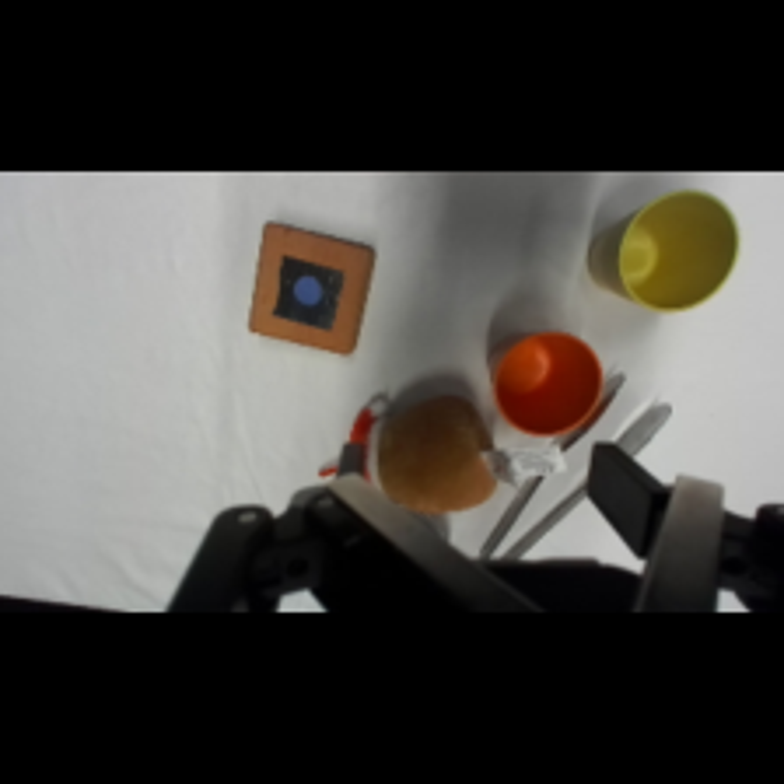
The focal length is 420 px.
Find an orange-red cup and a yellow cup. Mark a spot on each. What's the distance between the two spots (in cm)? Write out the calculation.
Orange-red cup: at (547, 379), depth ≈ 38.1 cm
Yellow cup: at (666, 250), depth ≈ 35.3 cm
Difference across the image ≈ 13.9 cm
Depth difference = 38.1 − 35.3 = 2.8 cm
Straight-line distance = √(difference across the image² + depth difference²) = √(13.9² + 2.8²) = 14.2 cm
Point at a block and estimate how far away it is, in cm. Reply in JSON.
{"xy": [313, 288], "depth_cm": 34.1}
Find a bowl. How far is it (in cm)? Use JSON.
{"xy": [435, 453], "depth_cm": 34.7}
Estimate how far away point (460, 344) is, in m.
0.386
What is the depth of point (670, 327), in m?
0.379
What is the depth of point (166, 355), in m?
0.393
